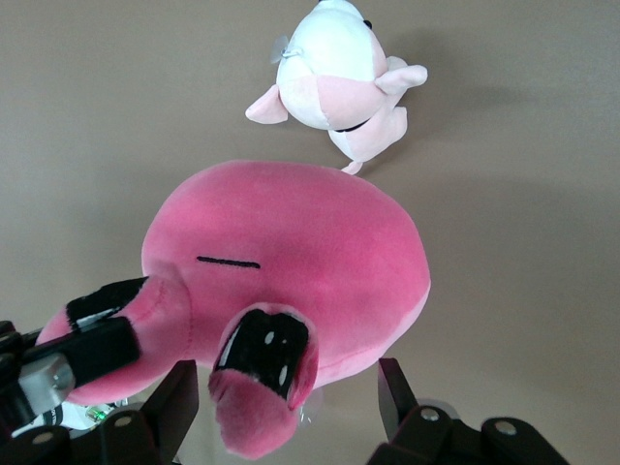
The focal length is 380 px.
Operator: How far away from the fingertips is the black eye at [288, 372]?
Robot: 1 mm
